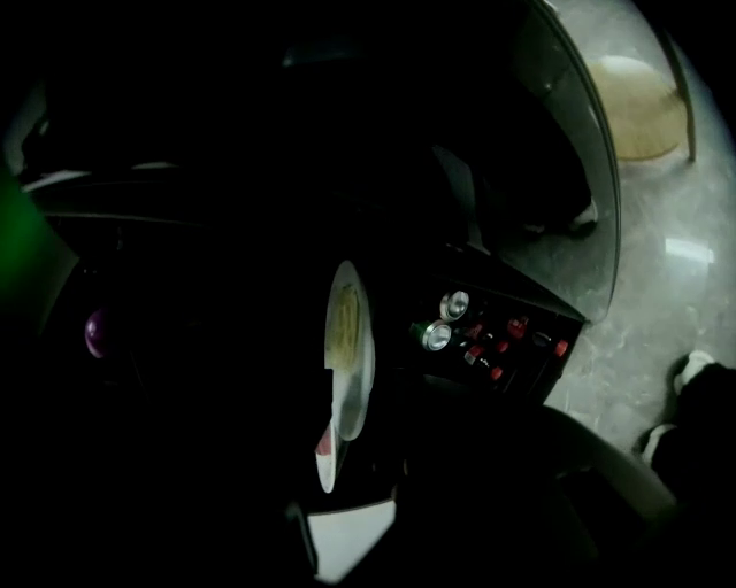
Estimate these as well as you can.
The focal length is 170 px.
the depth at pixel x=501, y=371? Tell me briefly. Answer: Depth: 33.1 centimeters.
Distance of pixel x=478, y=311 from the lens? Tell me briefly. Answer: 28.4 centimeters, roughly.
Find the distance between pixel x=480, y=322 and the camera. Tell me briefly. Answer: It's 38.2 centimeters away.
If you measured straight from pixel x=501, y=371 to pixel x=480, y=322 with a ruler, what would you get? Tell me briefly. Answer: I get 13.3 centimeters.
